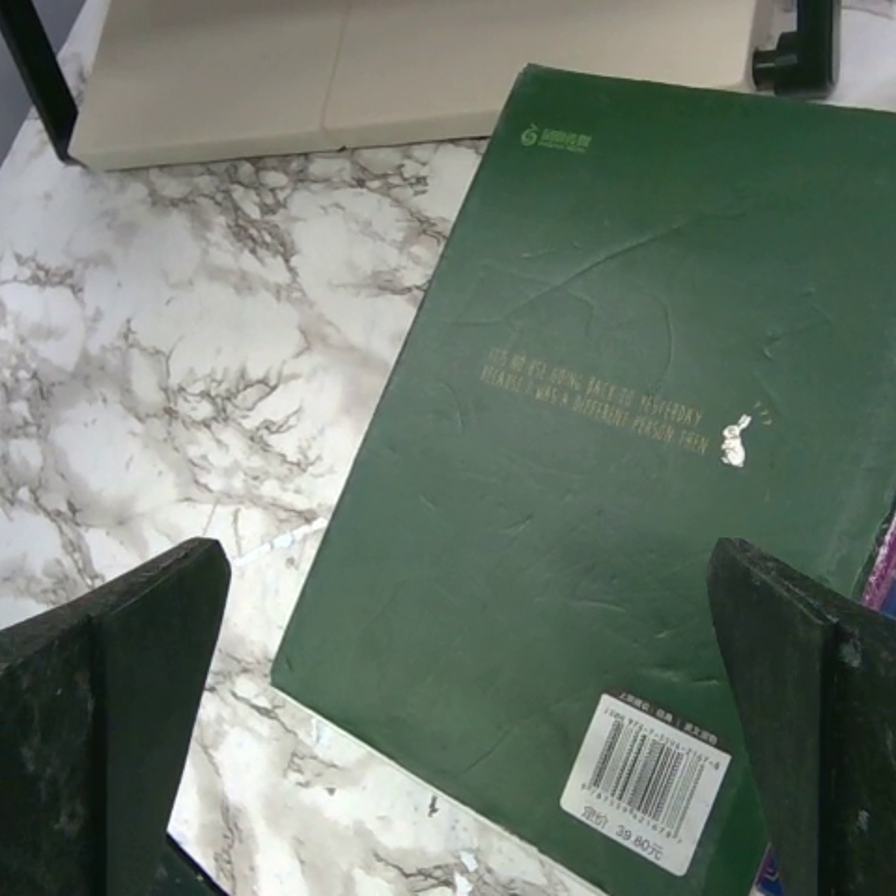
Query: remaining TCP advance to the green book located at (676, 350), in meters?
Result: 0.082 meters.
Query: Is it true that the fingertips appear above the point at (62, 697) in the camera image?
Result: Yes.
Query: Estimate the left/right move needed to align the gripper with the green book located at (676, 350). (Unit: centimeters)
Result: 5.7 centimeters to the right.
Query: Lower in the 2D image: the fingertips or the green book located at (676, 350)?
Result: The fingertips.
